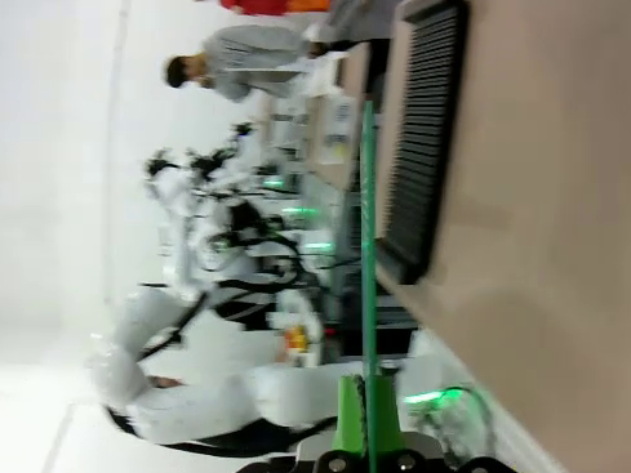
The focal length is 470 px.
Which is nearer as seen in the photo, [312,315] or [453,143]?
[453,143]

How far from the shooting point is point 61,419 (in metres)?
3.31

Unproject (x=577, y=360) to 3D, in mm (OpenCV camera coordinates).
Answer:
(257, 119, 394)

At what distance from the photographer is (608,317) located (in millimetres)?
360

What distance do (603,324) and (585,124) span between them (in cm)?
19.9

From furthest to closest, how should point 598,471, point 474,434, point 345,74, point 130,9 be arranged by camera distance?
point 130,9 → point 345,74 → point 474,434 → point 598,471

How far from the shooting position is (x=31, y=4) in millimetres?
3802

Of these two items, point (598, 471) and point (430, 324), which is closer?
point (598, 471)

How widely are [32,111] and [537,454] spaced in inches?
199.22

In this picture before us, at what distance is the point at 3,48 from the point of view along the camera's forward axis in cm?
382.0

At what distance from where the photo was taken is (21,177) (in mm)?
4204

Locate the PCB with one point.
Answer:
[367, 253]

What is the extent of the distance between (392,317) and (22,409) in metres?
3.33

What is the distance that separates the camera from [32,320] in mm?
4542

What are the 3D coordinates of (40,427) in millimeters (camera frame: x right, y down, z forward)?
(-2313, 1510, 3149)

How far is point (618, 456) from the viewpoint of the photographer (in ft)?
1.04

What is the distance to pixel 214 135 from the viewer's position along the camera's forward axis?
4724 mm

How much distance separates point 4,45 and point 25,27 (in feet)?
0.94
